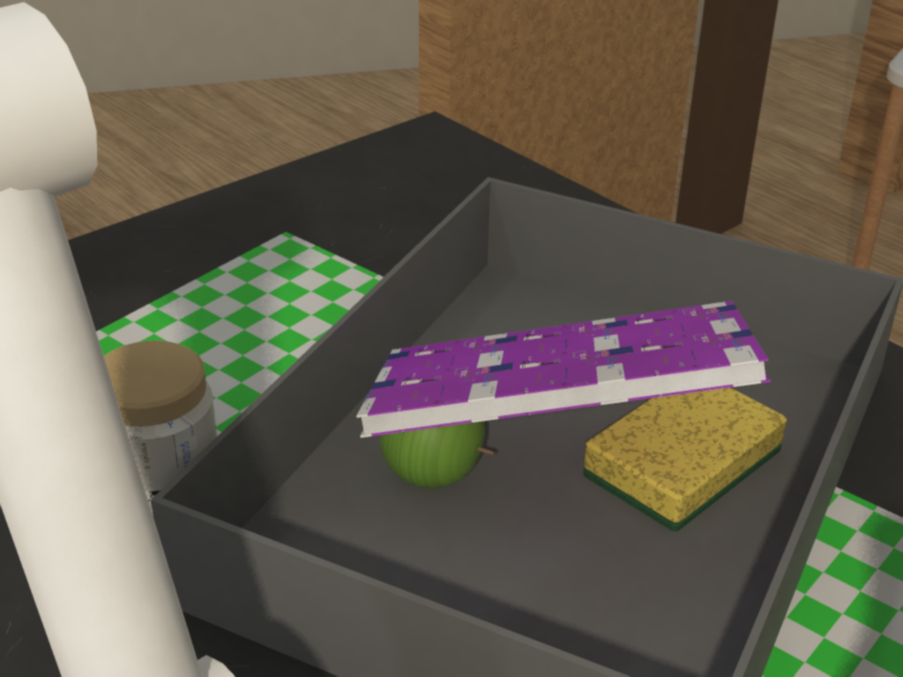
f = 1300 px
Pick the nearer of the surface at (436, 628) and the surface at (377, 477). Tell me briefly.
That would be the surface at (436, 628).
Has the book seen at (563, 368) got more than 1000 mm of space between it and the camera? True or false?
False.
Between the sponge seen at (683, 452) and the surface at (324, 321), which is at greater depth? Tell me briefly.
The surface at (324, 321) is deeper.
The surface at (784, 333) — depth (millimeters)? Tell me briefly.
About 903 mm.
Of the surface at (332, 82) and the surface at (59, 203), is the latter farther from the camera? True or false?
False.
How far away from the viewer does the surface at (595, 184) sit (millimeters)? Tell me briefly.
It's 2094 mm away.
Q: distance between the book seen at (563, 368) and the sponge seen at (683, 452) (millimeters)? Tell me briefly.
It's about 122 mm.
